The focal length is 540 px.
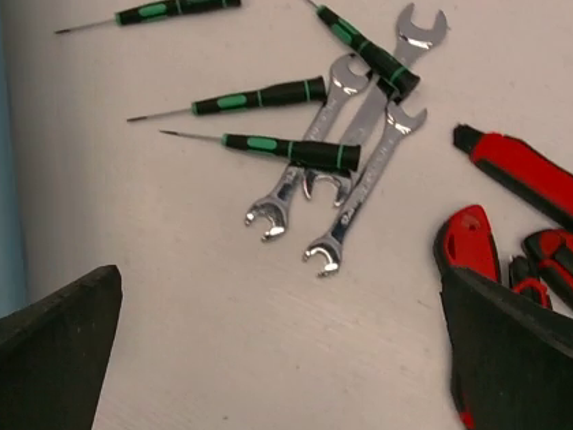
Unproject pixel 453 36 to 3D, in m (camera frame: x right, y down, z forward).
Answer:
(0.131, -0.140, 0.414)

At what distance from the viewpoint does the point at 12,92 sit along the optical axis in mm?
399

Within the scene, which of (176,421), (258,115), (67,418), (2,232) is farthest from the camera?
(258,115)

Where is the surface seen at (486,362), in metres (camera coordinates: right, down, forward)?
(0.044, 0.033, 0.119)

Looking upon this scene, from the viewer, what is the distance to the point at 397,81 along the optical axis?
15.07 inches

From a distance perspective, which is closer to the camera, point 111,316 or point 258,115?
point 111,316

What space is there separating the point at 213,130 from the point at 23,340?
308 millimetres

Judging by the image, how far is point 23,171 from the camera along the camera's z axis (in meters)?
0.38

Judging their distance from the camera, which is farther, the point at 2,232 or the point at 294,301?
the point at 294,301

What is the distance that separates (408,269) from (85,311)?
0.901ft

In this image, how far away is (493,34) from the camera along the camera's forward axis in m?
0.41

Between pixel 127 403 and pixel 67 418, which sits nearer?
pixel 67 418

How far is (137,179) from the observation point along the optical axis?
0.38m

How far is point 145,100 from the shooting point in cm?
39.8

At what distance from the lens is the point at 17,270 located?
277 millimetres

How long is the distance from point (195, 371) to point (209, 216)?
0.10 m

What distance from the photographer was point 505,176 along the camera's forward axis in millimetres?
373

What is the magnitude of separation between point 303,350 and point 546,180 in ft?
0.66

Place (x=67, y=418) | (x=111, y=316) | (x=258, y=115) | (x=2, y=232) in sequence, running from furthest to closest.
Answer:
(x=258, y=115) > (x=2, y=232) > (x=111, y=316) > (x=67, y=418)

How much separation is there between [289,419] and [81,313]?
0.25m

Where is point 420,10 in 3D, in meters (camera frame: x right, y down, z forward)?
(0.107, -0.163, 0.420)

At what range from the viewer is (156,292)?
0.36 metres

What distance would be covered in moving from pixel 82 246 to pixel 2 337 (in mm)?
289
